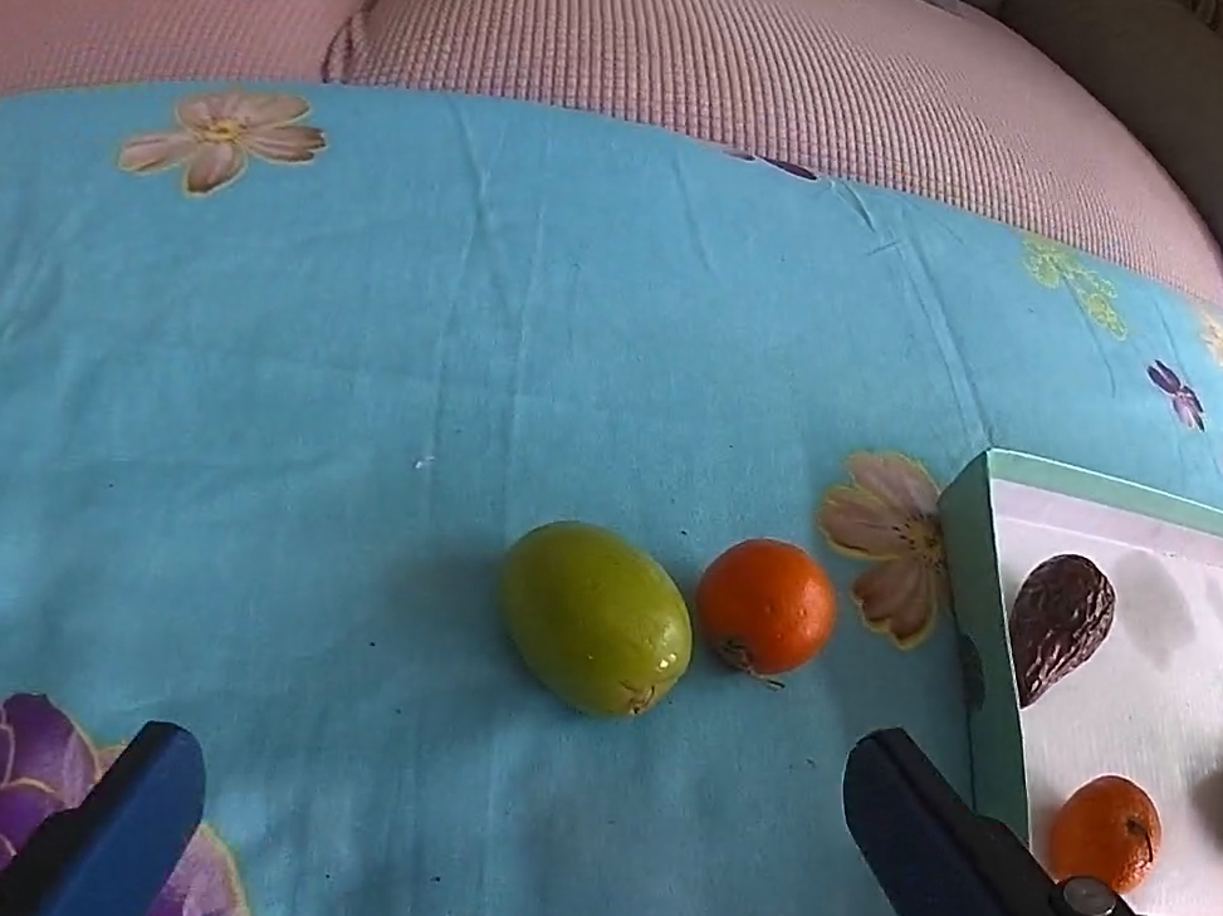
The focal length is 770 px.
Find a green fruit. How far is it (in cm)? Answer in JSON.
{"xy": [598, 618], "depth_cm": 17.1}
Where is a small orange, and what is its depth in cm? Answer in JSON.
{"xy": [766, 607], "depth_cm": 18.2}
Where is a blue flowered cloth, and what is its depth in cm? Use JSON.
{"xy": [53, 426], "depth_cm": 20.6}
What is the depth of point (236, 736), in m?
0.17
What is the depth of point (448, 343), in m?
0.24
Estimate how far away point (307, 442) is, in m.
0.22
